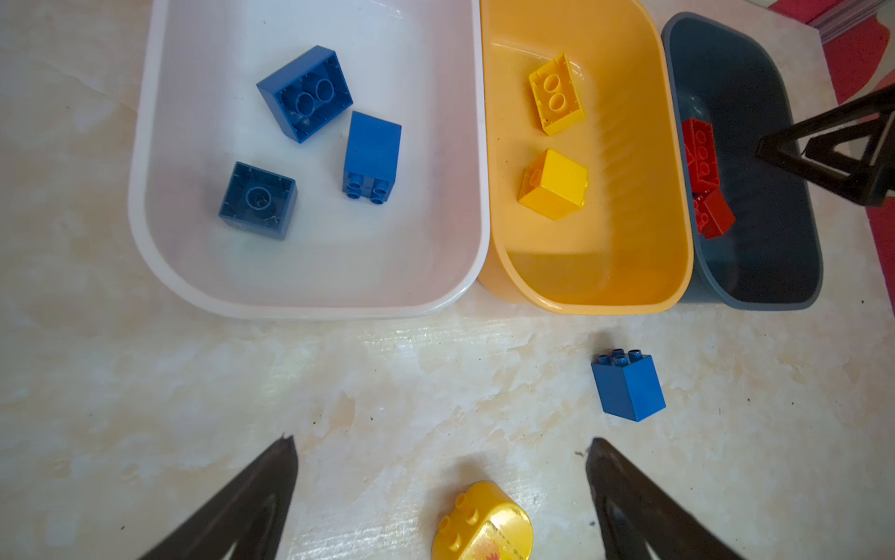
Prompt: In a horizontally flipped copy of this photo, which side of the blue lego at <306, 94> would the square yellow brick at <554, 179> be on: left or right?
A. right
B. left
Response: B.

Prompt: Would tapping the yellow tub at <607, 261> from the left move it closer to the middle of the image?
A. yes
B. no
Response: B.

Prompt: To drag the blue lego at <306, 94> away from the square yellow brick at <554, 179>, should I pull it leftward in the picture?
A. no
B. yes
Response: B.

Prompt: To tow the yellow tub at <607, 261> closer to the centre of the photo, which side of it should the rope be tied to, left or right?
A. left
B. right
Response: A.

